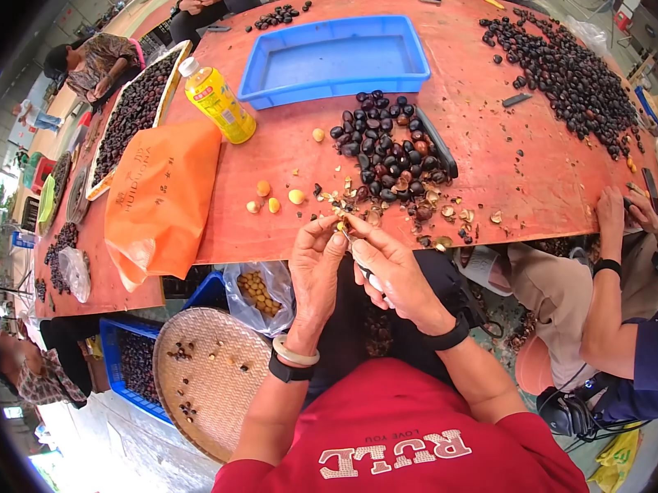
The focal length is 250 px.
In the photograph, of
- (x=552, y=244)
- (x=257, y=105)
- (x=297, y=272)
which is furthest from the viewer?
(x=552, y=244)

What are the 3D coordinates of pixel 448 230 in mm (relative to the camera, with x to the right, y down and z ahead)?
(182, -24, 357)

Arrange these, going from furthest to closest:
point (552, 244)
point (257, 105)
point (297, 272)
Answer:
1. point (552, 244)
2. point (257, 105)
3. point (297, 272)

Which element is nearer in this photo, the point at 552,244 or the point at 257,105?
the point at 257,105

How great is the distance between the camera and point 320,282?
291mm

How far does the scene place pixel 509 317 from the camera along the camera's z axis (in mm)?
657

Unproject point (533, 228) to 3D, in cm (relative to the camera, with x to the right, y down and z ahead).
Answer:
(35.0, -3.0, 33.0)

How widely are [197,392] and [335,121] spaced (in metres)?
0.874

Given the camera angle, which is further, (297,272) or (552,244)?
(552,244)

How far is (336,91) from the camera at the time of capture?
407 mm

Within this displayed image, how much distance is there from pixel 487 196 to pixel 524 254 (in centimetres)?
15.0

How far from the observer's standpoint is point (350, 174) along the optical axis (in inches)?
15.76

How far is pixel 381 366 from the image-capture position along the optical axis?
0.380m

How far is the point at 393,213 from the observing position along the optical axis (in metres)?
0.378

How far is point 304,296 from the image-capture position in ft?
0.969

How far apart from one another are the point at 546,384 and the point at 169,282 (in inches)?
46.41

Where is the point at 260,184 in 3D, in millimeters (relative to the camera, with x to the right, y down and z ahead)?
(-116, -104, 409)

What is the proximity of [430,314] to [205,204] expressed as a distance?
1.342 feet

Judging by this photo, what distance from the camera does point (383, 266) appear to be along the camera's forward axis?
0.860ft

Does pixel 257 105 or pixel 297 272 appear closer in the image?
pixel 297 272

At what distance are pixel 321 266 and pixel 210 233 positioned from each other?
0.841 feet

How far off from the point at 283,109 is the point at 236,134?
11.0cm

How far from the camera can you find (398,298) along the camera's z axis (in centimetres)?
26.2
